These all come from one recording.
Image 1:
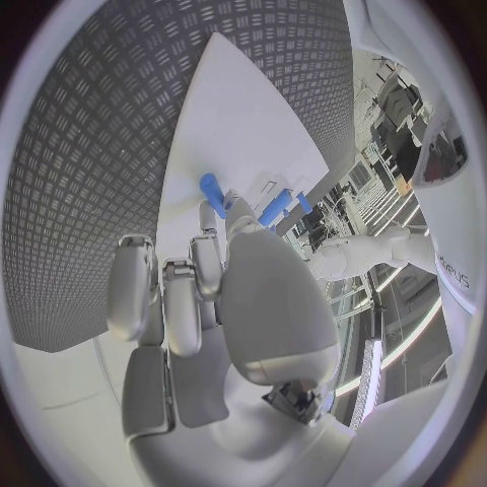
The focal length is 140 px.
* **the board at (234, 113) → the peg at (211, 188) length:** 0.054 m
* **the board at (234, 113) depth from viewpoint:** 0.083 m
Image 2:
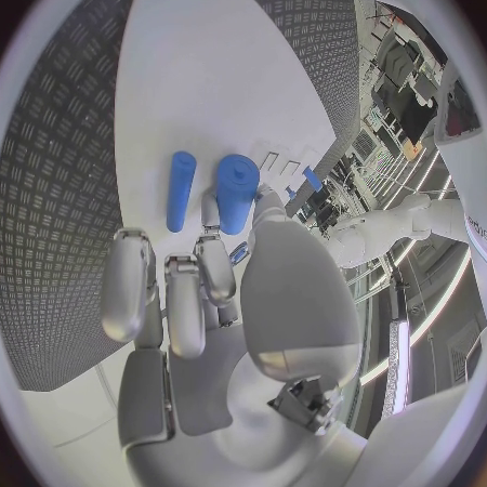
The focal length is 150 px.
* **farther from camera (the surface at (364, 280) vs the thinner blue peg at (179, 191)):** the surface at (364, 280)
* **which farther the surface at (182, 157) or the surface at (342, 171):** the surface at (342, 171)
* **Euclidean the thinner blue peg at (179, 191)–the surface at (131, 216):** 0.040 m
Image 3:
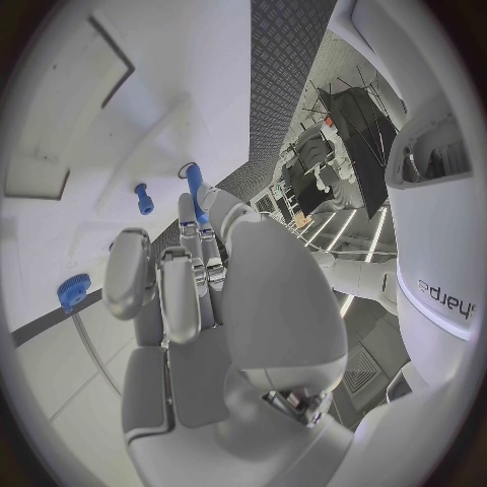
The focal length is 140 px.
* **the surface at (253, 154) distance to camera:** 0.217 m
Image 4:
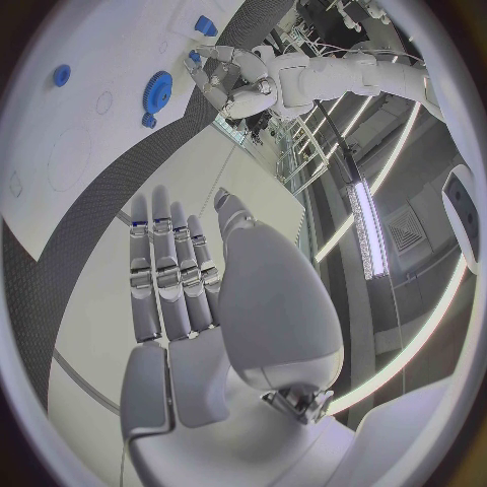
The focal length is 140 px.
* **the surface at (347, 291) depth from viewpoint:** 1.588 m
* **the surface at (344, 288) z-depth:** 1.639 m
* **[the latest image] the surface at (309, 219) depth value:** 2.314 m
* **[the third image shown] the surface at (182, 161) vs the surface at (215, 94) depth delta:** 0.037 m
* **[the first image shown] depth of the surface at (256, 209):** 0.231 m
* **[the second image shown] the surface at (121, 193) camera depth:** 0.068 m
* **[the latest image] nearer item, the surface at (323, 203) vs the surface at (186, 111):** the surface at (186, 111)
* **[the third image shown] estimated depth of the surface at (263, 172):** 0.347 m
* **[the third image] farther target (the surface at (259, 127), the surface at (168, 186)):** the surface at (259, 127)
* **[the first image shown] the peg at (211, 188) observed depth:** 0.115 m
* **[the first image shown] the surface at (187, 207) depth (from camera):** 0.137 m
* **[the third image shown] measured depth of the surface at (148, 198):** 0.100 m
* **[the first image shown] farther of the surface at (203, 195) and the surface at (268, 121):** the surface at (203, 195)
